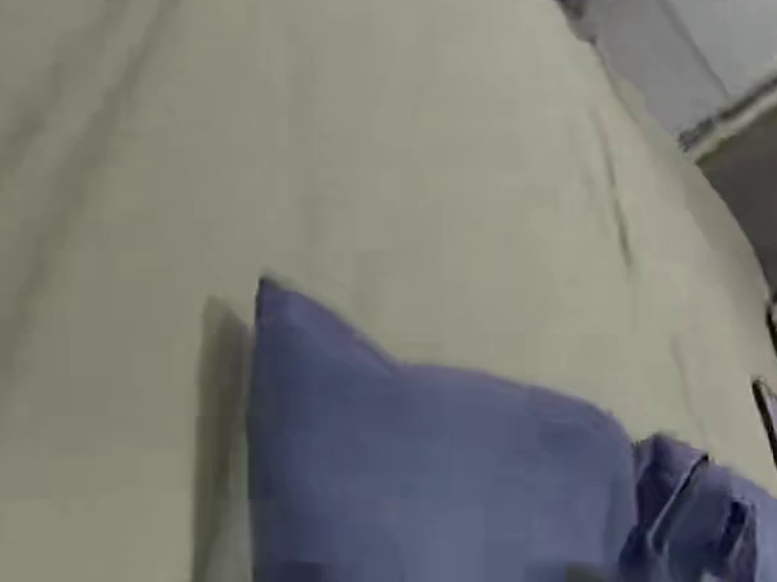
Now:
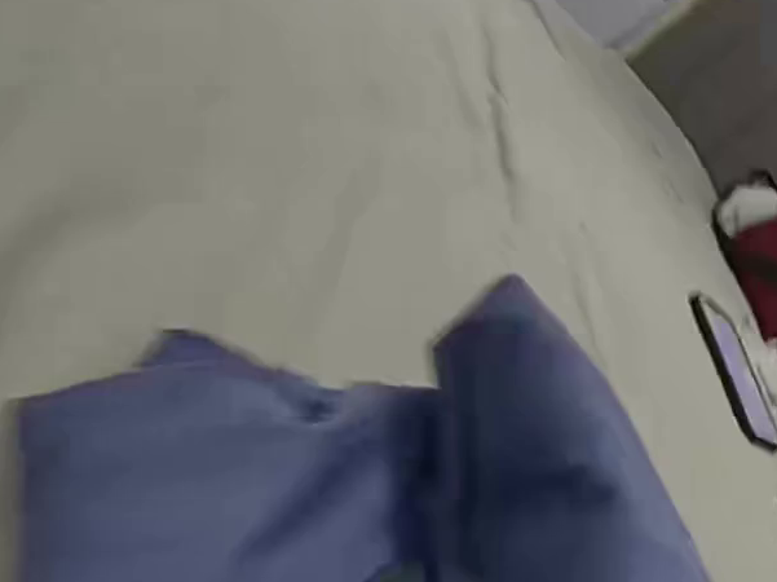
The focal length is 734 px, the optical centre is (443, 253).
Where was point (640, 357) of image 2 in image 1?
[712, 424]
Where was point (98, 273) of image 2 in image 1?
[389, 296]
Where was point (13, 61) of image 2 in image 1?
[310, 119]
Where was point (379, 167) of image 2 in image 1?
[537, 240]
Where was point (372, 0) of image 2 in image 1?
[514, 92]
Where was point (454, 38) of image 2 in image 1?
[571, 131]
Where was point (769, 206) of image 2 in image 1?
out of view
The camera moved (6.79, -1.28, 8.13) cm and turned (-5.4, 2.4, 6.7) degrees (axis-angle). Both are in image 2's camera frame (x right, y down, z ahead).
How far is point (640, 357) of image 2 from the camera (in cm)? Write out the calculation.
Same point in image 1: (712, 424)
Lens distortion: too large to triangulate
Depth by eye ≈ 49.1 cm
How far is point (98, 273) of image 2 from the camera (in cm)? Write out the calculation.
Same point in image 1: (389, 296)
Lens distortion: too large to triangulate
Depth by eye ≈ 19.8 cm
